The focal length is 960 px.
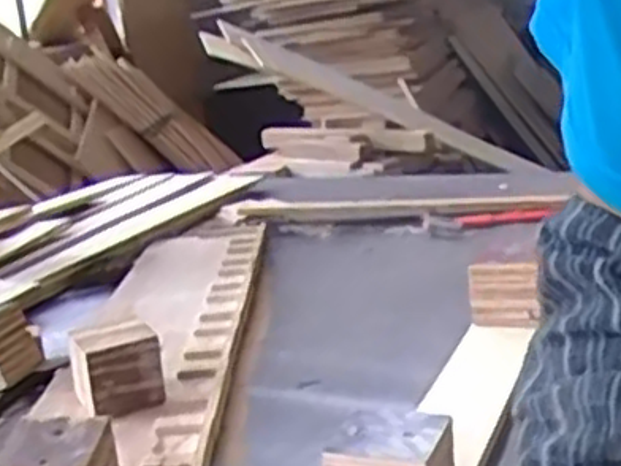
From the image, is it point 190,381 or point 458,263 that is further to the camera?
point 458,263

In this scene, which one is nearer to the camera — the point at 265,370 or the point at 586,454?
the point at 586,454

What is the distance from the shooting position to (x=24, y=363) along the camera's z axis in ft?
3.744

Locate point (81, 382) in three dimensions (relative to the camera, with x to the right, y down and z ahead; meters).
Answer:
(-0.245, 0.160, 1.018)

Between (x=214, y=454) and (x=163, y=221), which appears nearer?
(x=214, y=454)

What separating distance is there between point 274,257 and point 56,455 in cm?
92.0

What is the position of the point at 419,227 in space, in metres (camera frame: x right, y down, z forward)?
(0.199, -0.010, 1.766)

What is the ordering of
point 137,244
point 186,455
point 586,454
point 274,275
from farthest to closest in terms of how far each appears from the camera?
point 137,244, point 274,275, point 186,455, point 586,454

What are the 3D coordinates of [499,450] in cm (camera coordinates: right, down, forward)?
(16.8, 19.3, 85.8)

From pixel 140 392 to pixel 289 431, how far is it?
180mm

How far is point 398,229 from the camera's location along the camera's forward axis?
5.850 feet

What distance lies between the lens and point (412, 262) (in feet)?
5.356

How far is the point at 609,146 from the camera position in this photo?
15.83 inches

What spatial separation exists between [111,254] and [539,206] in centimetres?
79.5

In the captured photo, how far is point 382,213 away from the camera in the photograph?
1.852 meters

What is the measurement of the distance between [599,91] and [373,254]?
130.1 cm

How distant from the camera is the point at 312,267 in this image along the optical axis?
1620 mm

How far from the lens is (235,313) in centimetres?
132.2

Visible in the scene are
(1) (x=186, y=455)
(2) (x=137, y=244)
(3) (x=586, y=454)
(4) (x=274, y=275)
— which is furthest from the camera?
(2) (x=137, y=244)

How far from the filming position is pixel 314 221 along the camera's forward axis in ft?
6.183

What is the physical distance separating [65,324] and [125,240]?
1.439 ft

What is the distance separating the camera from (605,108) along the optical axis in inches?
15.43

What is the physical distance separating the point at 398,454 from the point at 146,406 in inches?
16.20
